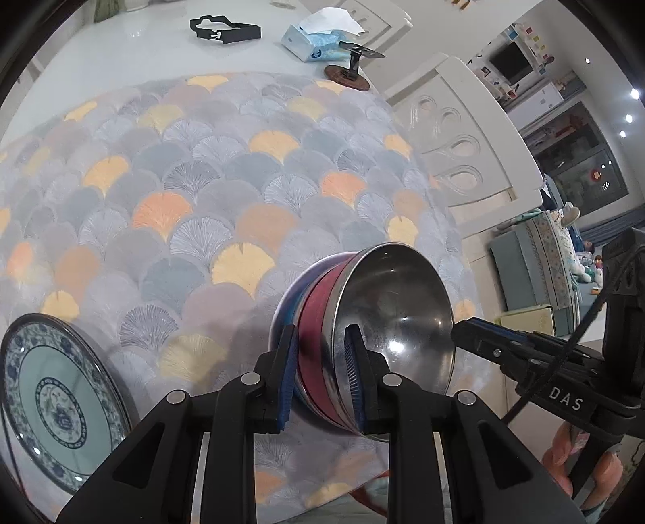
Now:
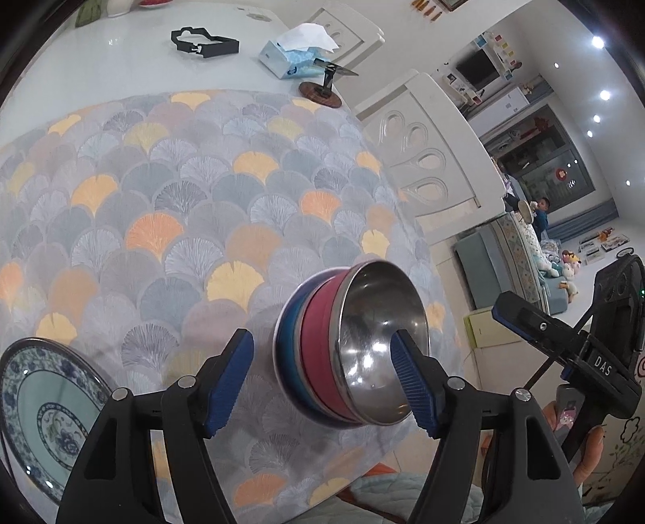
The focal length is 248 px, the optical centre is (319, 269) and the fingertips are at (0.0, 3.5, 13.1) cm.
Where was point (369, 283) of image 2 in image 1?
[385, 270]
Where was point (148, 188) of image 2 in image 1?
[159, 168]
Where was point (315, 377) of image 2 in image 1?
[307, 374]
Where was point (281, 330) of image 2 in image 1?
[280, 318]
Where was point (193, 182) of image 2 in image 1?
[205, 161]
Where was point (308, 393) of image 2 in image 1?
[301, 391]
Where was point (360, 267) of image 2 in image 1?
[370, 249]
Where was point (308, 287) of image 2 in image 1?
[316, 272]
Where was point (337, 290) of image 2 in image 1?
[339, 274]
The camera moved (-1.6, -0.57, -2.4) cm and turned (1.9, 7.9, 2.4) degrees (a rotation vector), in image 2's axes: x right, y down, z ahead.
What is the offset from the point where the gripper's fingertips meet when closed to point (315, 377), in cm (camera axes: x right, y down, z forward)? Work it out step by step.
Match in image 1: (307, 374)
Lens distortion: small
With the camera's turn undone = (307, 374) rotated by (-1.9, -7.9, -2.4) degrees = (277, 387)
Parallax in x = 277 - 315 = -38 px
Pixels from centre = 277 - 319 = -42 px
Depth = (focal length * move right - pixels from centre * move ahead) / parallax = (248 * (-1.6) - (-42) * (-2.4)) / (-38) = (-396.8 - 100.8) / (-38) = -497.6 / (-38) = 13.1 cm
Right of the camera: about -0.2 cm
Down from the camera: about 6.1 cm
From the fingertips = (right, down, depth) - fingertips = (-0.2, 6.1, 13.1) - (0.0, 3.5, 13.1) = (-0.2, 2.6, 0.0) cm
Between the fingers? no
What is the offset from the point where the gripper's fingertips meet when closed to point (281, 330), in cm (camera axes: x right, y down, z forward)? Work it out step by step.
Match in image 1: (280, 318)
Lens distortion: small
With the camera's turn undone = (280, 318) rotated by (-1.9, -7.9, -2.4) degrees = (246, 331)
Parallax in x = 246 - 281 = -35 px
Pixels from centre = 246 - 319 = -73 px
Depth = (focal length * move right - pixels from centre * move ahead) / parallax = (248 * (-1.6) - (-73) * (-2.4)) / (-35) = (-396.8 - 175.2) / (-35) = -572 / (-35) = 16.3 cm
Right of the camera = (x - centre x) * depth / focal length = (281 - 319) * 16.3 / 248 = -2.5 cm
Down from the camera = (y - centre y) * depth / focal length = (330 - 269) * 16.3 / 248 = 4.0 cm
From the fingertips = (right, down, depth) - fingertips = (-2.5, 4.0, 16.3) - (0.0, 3.5, 13.1) = (-2.5, 0.5, 3.2) cm
Between the fingers? no
